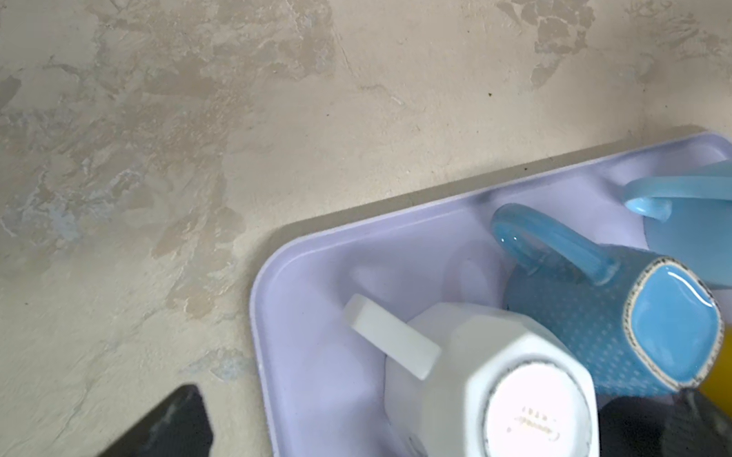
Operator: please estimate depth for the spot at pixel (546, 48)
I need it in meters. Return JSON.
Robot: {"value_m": 0.325}
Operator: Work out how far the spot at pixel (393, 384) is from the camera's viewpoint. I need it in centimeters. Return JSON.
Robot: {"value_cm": 26.8}
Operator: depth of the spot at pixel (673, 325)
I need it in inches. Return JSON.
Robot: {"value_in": 7.7}
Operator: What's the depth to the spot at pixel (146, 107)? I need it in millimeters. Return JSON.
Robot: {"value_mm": 290}
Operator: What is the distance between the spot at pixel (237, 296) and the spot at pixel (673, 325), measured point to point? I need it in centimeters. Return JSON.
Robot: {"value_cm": 22.4}
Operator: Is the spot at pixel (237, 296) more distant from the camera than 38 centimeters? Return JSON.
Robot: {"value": false}
